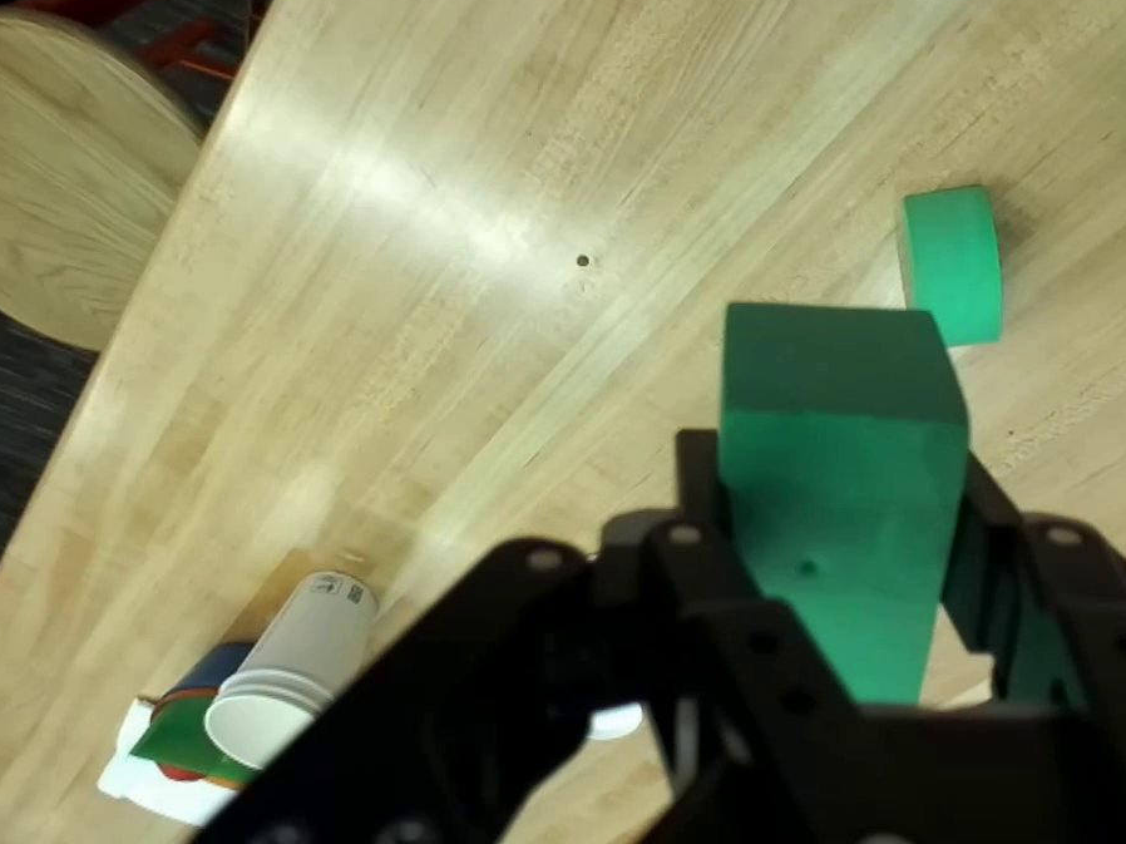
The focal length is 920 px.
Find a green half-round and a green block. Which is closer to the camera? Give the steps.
Green half-round: at (956, 263), depth: about 41.3 cm
Green block: at (852, 537), depth: about 14.7 cm
Comparison: 14.7 < 41.3
Answer: green block
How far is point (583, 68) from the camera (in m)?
0.417
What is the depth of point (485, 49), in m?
0.416
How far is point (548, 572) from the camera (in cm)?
11.4
